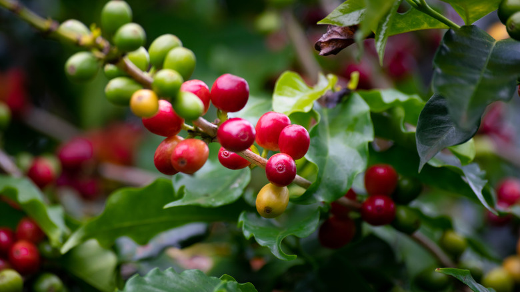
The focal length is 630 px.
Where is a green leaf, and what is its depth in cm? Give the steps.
Pixel: (145, 216)
Opposite edges: (64, 244), (241, 204)
Apparent size = sqrt((241 - 64)^2 + (244 - 204)^2) = 181 px
Real size: about 8.8 cm
Distance = focal length * real size / apparent size = 630 * 8.8 / 181 = 30.6 cm
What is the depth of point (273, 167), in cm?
23.3
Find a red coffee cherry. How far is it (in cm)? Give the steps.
Pixel: (164, 121)
Opposite edges: (143, 123), (183, 119)
Apparent size = sqrt((183 - 143)^2 + (123 - 119)^2) = 40 px
Real size: about 1.5 cm
Distance = focal length * real size / apparent size = 630 * 1.5 / 40 = 23.6 cm
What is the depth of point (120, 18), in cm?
23.0
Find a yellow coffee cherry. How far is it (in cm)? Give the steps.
Pixel: (272, 201)
Opposite edges: (261, 215), (283, 187)
Apparent size = sqrt((283 - 261)^2 + (215 - 187)^2) = 36 px
Real size: about 1.4 cm
Distance = focal length * real size / apparent size = 630 * 1.4 / 36 = 24.5 cm
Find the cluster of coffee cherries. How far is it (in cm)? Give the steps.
Pixel: (374, 207)
Opposite edges: (318, 236), (419, 183)
Apparent size = sqrt((419 - 318)^2 + (236 - 183)^2) = 114 px
Real size: about 5.3 cm
Distance = focal length * real size / apparent size = 630 * 5.3 / 114 = 29.3 cm
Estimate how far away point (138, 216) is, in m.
0.30
